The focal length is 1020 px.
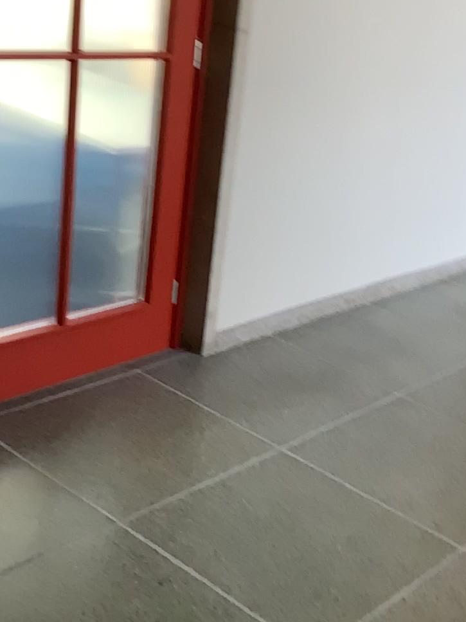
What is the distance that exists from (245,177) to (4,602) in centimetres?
190

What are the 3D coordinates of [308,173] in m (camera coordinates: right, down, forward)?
(0.30, -0.55, 4.07)

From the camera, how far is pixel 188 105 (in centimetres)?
352

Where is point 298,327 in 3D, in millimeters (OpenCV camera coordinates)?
(273, 68, 4248)

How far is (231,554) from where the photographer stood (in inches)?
107

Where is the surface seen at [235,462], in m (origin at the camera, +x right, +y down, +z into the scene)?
(0.01, 0.46, 3.15)

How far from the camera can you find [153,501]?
9.55 ft

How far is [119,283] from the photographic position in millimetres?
3571

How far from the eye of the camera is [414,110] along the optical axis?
447 cm

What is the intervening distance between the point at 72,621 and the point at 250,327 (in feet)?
6.16

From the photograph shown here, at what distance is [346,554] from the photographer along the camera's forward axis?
2.77 meters

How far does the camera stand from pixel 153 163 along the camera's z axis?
3545mm

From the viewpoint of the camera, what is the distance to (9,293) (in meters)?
3.20

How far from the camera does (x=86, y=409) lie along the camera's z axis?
3374 millimetres
